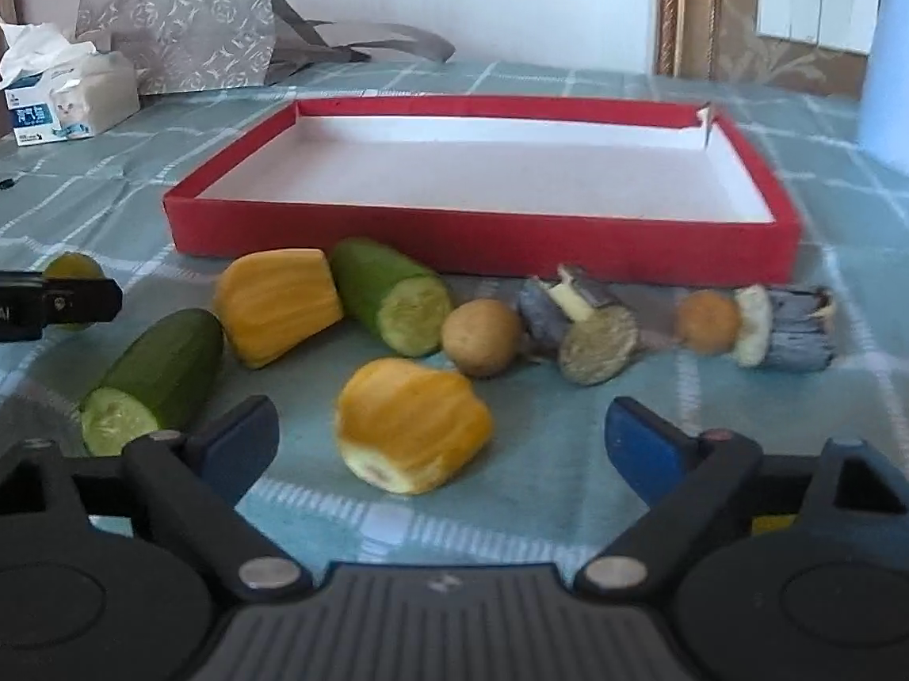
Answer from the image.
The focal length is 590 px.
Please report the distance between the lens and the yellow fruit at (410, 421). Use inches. Depth: 6.8 inches.
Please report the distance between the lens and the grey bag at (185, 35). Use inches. Depth: 23.3 inches.
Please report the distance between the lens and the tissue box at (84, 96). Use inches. Depth: 19.9 inches.
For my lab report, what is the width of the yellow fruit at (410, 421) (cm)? Around 4.5 centimeters across.
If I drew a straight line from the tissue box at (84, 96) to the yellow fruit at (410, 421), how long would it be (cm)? Roughly 53.0 centimeters in a straight line.
